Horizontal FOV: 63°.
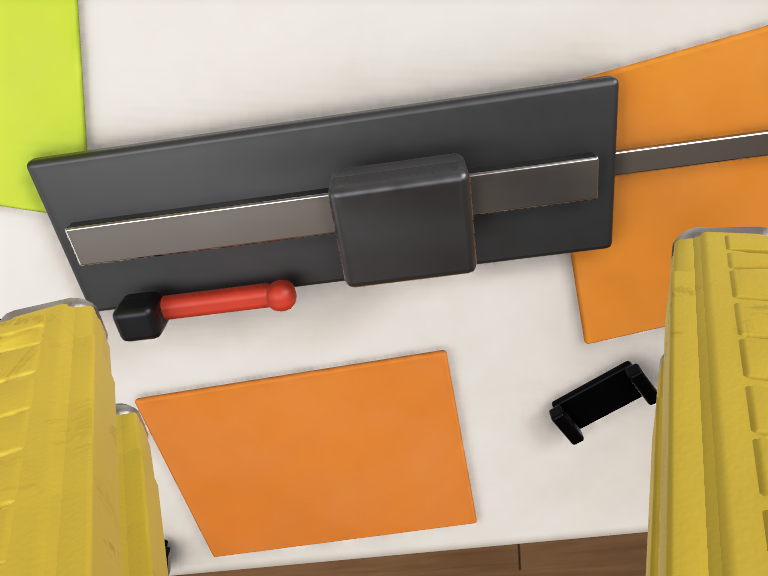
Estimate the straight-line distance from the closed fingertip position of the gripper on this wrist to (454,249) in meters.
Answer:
0.117

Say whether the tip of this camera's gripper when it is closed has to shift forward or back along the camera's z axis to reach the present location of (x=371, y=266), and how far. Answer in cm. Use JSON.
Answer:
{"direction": "forward", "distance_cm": 11.4}

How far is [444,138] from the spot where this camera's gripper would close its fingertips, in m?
0.150

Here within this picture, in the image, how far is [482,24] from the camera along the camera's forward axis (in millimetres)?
262

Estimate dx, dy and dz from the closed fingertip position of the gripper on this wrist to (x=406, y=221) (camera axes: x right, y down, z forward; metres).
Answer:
(0.008, -0.039, 0.103)

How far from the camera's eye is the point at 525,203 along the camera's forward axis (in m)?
0.279

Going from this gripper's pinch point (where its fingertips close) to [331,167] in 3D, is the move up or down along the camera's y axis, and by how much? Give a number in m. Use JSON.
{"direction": "up", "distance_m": 0.066}

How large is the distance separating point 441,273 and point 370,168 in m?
0.052

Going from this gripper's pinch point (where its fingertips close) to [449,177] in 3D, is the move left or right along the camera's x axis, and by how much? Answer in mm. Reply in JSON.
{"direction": "right", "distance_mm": 24}

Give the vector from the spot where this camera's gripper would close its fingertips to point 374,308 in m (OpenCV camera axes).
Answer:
(-0.006, -0.002, 0.185)

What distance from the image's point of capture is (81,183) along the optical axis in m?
0.283

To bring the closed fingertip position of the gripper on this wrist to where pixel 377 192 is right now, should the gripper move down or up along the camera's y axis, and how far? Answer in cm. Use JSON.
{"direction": "up", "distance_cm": 5.0}

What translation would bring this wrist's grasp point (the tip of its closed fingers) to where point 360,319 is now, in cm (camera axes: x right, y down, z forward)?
(-1.3, 0.4, 18.9)

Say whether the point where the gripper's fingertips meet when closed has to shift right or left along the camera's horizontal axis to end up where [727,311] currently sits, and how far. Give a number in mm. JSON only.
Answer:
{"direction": "right", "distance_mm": 55}

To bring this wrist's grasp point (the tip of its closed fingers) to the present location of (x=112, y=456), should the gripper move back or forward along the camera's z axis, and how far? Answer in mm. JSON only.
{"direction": "back", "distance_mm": 41}

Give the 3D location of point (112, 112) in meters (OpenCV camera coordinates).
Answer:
(-0.121, -0.078, 0.280)

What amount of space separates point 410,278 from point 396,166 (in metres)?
0.046

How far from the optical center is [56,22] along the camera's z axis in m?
0.258

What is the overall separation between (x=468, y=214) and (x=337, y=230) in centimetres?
5.3

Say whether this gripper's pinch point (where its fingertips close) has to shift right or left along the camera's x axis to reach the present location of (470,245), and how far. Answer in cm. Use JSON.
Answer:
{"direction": "right", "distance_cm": 3.4}
